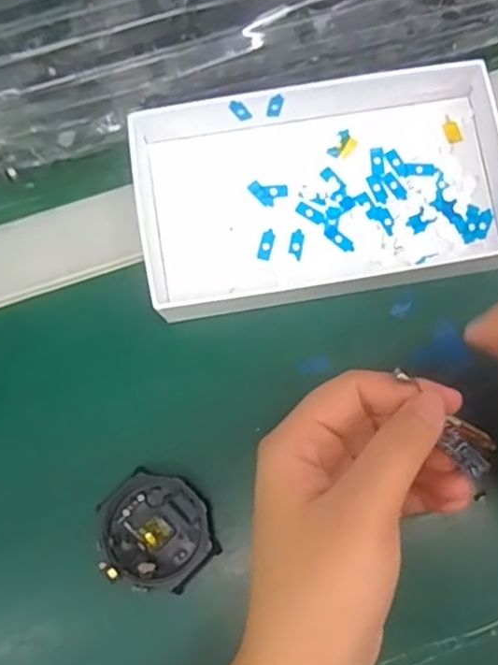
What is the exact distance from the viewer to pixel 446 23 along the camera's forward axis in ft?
1.079

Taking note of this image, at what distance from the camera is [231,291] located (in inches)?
12.72

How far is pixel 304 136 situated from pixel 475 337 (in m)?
0.160

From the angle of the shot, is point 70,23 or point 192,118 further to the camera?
point 192,118

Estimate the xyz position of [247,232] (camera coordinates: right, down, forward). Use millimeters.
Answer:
(1, -49, 335)

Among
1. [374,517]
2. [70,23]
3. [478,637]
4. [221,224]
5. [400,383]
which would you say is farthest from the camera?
[221,224]

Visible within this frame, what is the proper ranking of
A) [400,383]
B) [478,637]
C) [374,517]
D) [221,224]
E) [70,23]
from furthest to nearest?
[221,224] → [70,23] → [478,637] → [400,383] → [374,517]

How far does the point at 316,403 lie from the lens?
0.245 metres

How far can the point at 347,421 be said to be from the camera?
0.798ft

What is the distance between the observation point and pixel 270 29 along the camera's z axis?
31.0 centimetres

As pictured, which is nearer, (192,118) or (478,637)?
(478,637)

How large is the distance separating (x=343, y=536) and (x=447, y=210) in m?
0.188

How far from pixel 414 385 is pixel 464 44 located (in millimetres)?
203

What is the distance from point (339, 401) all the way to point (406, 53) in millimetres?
205

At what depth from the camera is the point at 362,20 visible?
12.73 inches

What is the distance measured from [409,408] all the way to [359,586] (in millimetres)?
67

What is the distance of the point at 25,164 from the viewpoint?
35.7 cm

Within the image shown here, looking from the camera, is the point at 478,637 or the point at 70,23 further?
the point at 70,23

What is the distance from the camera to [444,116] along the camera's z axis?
13.28 inches

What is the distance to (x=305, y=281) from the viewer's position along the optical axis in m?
0.325

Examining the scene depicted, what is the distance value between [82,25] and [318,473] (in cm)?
21.7

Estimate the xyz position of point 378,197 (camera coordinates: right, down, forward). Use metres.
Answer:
(0.068, -0.068, 0.332)

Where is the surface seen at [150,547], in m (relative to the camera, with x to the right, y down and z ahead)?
(-0.043, 0.100, 0.302)
